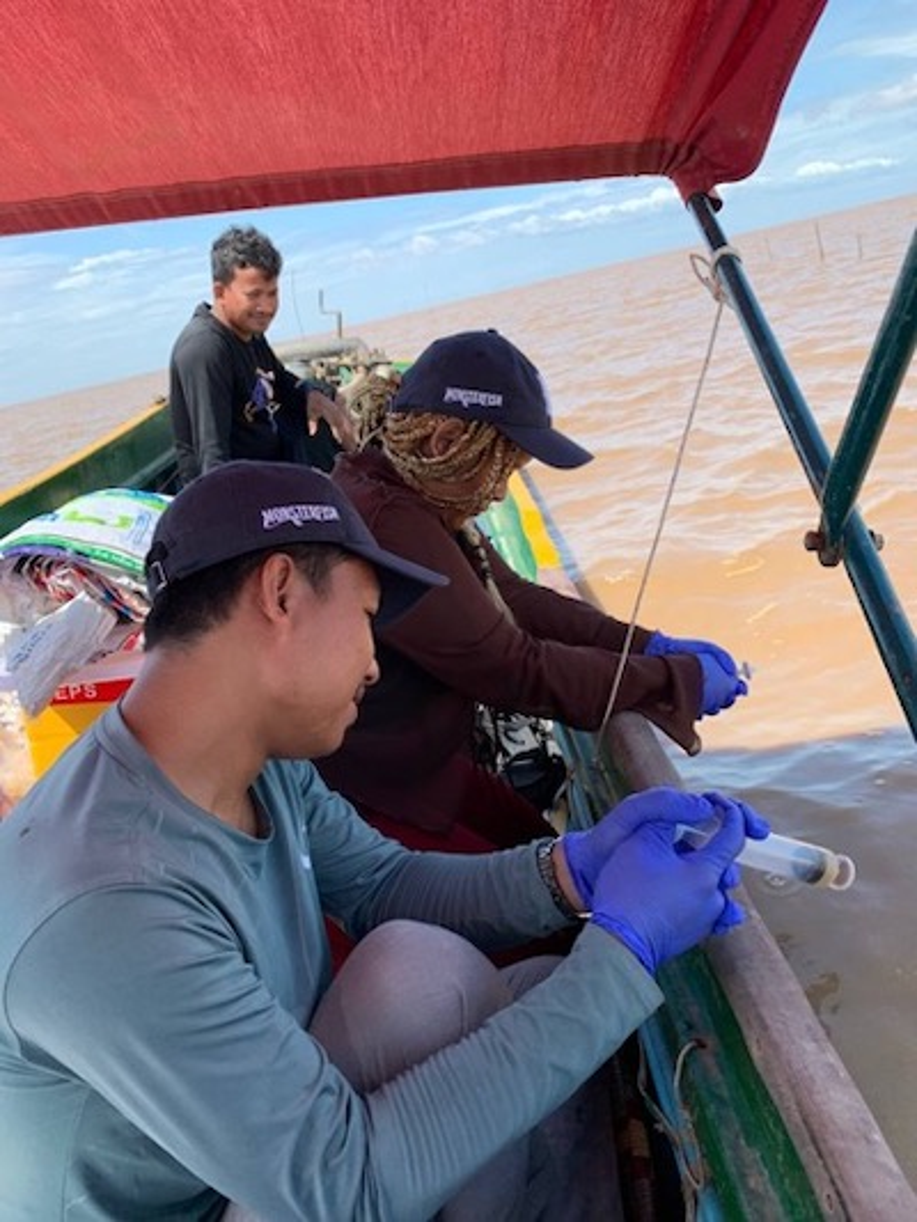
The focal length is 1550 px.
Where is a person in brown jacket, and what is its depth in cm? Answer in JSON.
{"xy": [487, 611], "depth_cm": 221.4}
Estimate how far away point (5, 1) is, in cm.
188.3
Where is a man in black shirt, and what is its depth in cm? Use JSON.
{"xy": [246, 374], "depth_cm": 393.2}
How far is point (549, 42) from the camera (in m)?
2.08
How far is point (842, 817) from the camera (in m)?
3.32
